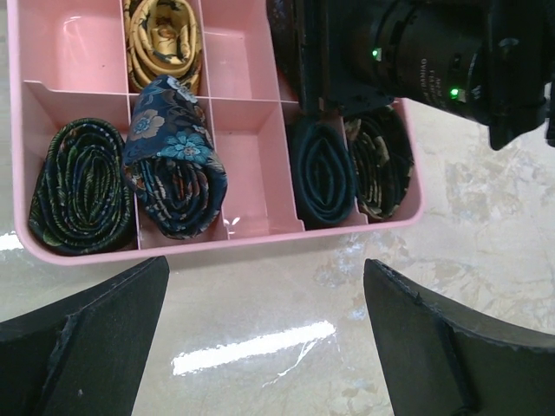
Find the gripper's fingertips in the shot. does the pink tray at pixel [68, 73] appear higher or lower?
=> higher
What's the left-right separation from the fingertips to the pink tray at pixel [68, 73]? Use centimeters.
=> 17.5 cm left
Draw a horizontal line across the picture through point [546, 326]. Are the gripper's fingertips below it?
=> no
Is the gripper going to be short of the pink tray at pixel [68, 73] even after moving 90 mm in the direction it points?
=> yes
